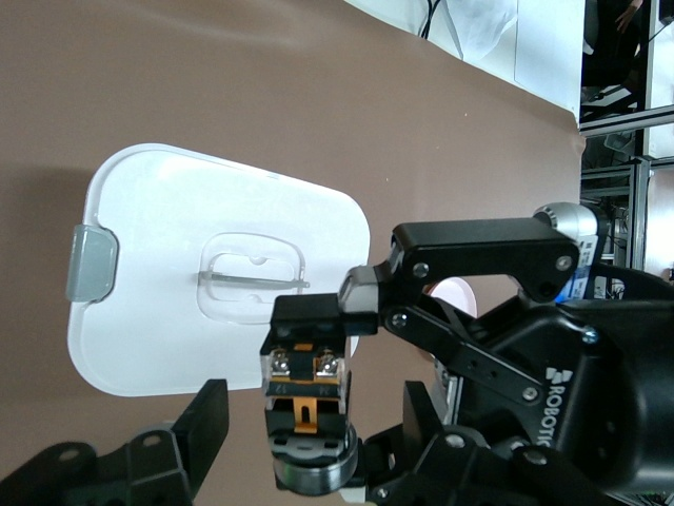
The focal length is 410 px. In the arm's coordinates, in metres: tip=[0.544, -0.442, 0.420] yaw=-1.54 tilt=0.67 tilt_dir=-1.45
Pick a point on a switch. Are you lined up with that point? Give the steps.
Switch: at (309, 391)
Spot straight below the gripper: (314, 411)
Gap right in the picture ≈ -0.012 m
Gap up in the picture ≈ 0.015 m
Picture right, in the arm's axes = (cos(yaw), sin(yaw)) = (cos(-1.54), sin(-1.54)) = (0.031, -1.000)
Picture up, in the arm's axes = (-sin(yaw), cos(yaw)) = (1.000, 0.031)
Move = gap right * picture right + gap up * picture up = -0.012 * (0.031, -1.000) + 0.015 * (1.000, 0.031) = (0.015, 0.012) m
Goal = tip + move = (0.544, -0.442) + (0.015, 0.012) = (0.559, -0.430) m
Distance to move = sqrt(0.015^2 + 0.012^2) = 0.019 m
Lined up (within 0.02 m)? 0.019 < 0.02, so yes
